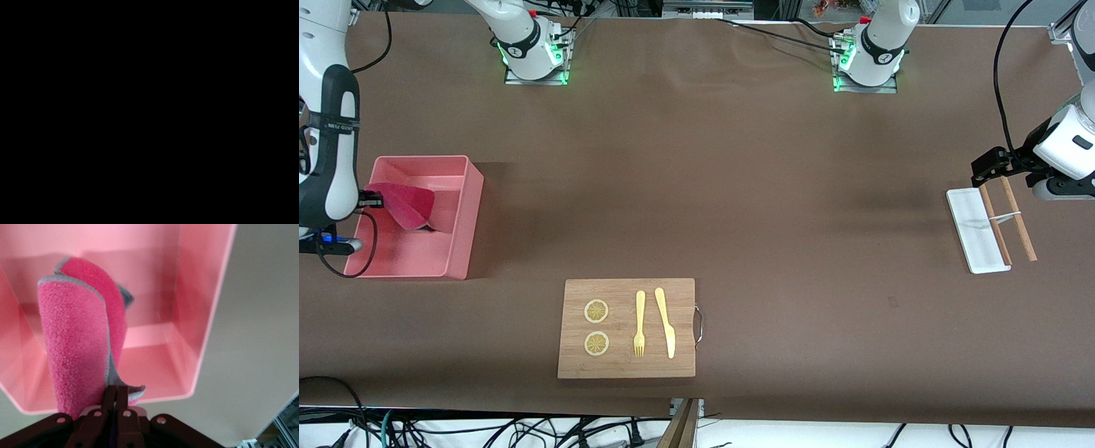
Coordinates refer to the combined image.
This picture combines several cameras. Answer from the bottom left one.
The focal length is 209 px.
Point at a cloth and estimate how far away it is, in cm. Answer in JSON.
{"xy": [77, 343], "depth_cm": 17.1}
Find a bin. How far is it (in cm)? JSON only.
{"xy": [212, 273], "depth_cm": 19.6}
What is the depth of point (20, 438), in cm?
9.6
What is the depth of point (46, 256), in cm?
25.0
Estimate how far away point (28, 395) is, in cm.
29.5
